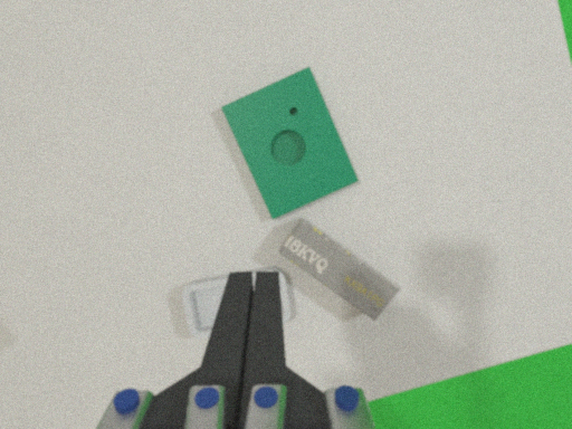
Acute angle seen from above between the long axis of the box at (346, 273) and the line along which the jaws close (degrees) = 37
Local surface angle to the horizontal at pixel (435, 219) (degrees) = 0
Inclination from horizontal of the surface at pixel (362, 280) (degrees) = 0
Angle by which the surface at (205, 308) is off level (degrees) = 0
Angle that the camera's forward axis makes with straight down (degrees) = 6
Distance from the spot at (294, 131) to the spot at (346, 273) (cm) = 10
